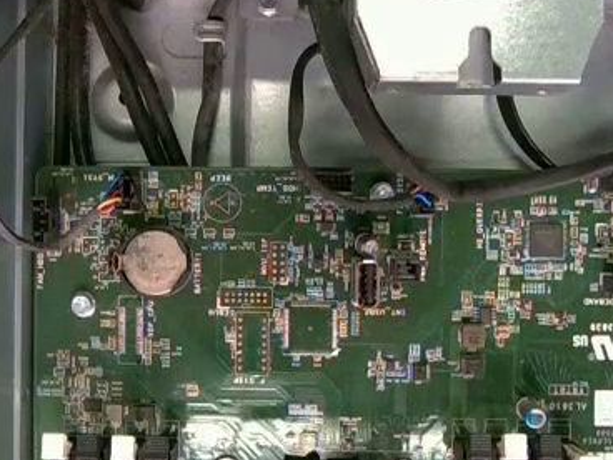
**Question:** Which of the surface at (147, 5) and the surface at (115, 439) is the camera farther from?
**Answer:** the surface at (147, 5)

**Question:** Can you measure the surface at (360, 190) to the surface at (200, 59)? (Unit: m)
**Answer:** 0.072 metres

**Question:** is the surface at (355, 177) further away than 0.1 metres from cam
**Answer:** yes

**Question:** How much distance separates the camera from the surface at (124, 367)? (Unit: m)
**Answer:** 0.208 metres

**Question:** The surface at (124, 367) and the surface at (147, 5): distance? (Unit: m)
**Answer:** 0.123 metres

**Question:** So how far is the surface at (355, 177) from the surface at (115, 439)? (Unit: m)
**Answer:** 0.107 metres

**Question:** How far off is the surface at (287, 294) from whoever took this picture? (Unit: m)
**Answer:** 0.208 metres

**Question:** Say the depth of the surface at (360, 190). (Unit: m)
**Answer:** 0.209 metres

